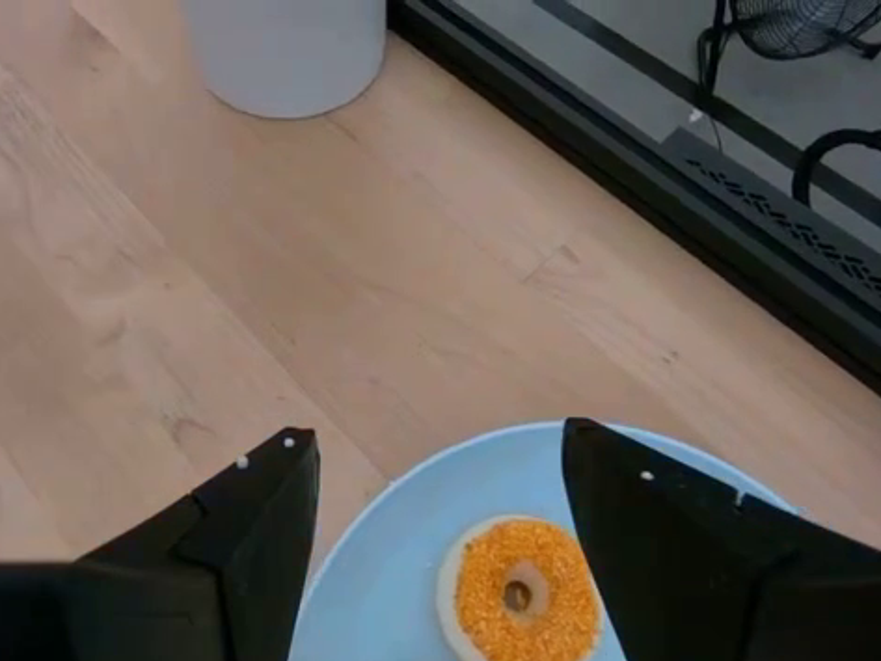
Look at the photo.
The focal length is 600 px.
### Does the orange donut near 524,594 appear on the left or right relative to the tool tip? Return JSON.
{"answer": "right"}

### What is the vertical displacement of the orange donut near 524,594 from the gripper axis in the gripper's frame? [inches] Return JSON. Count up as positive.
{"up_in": -2.9}

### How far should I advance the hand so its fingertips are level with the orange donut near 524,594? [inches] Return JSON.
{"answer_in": 1.7}

